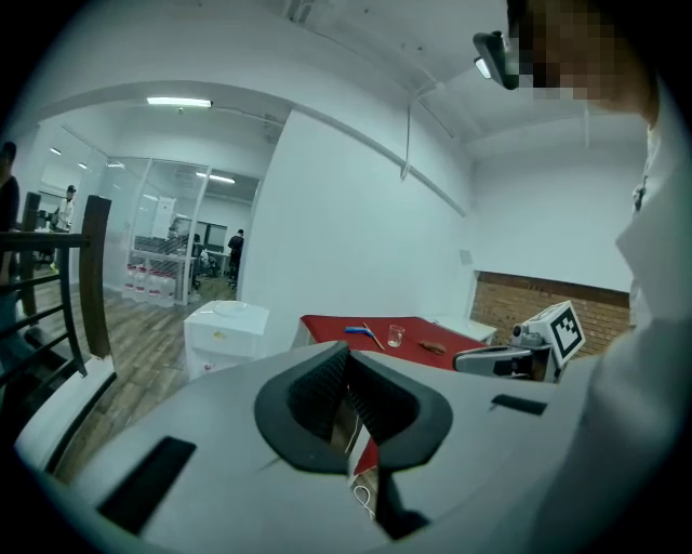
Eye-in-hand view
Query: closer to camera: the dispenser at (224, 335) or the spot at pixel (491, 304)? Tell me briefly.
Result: Closer: the dispenser at (224, 335)
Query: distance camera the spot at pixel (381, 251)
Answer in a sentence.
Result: That's 4.2 ft.
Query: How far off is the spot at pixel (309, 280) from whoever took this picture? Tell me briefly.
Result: Depth: 3.4 ft.
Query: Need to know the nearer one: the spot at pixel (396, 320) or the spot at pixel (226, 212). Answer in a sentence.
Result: I'd say the spot at pixel (396, 320).
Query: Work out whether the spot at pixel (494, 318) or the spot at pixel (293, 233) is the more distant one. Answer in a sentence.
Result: The spot at pixel (494, 318) is more distant.
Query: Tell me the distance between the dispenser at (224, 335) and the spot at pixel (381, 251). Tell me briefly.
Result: approx 3.7 ft
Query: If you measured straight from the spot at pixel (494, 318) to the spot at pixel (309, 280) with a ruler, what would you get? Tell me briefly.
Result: Roughly 7.6 ft in a straight line.
